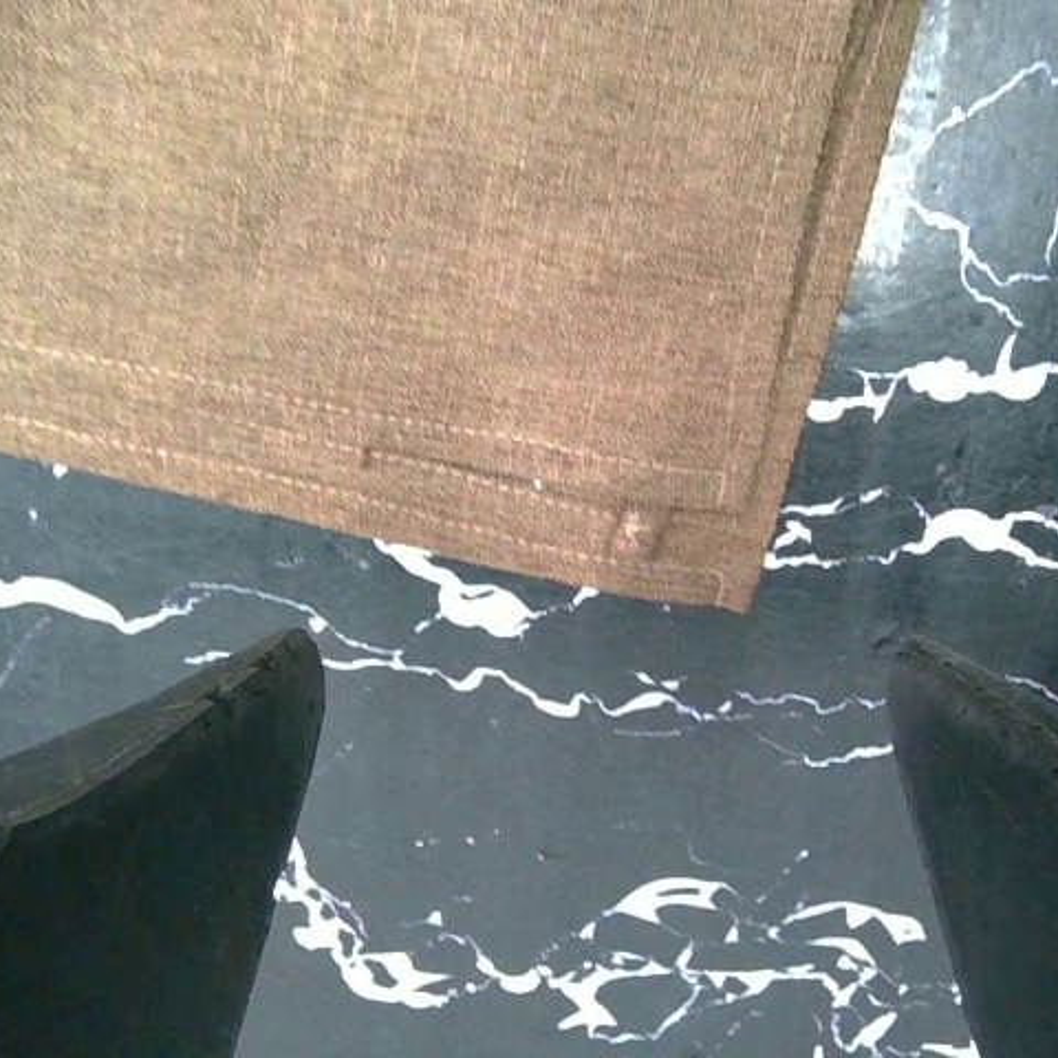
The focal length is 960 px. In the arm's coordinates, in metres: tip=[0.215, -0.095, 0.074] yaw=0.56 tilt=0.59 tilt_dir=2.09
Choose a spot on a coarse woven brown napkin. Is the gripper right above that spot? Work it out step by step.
Coarse woven brown napkin: pixel (378, 270)
Going straight down, the gripper lands at: (598, 540)
Gap right in the picture ~ -0.044 m
Gap up in the picture ~ 0.056 m
Picture right, in the arm's axes = (cos(yaw), sin(yaw)) = (cos(0.56), sin(0.56)) = (0.847, 0.531)
Picture up, in the arm's axes = (-sin(yaw), cos(yaw)) = (-0.531, 0.847)
Move = gap right * picture right + gap up * picture up = -0.044 * (0.847, 0.531) + 0.056 * (-0.531, 0.847) = (-0.067, 0.024) m
New position = tip + move = (0.215, -0.095) + (-0.067, 0.024) = (0.148, -0.071) m
Length of the move = sqrt((-0.067)**2 + 0.024**2) = 0.071 m
Lined up (within 0.02 m)? 0.071 >= 0.02, so no
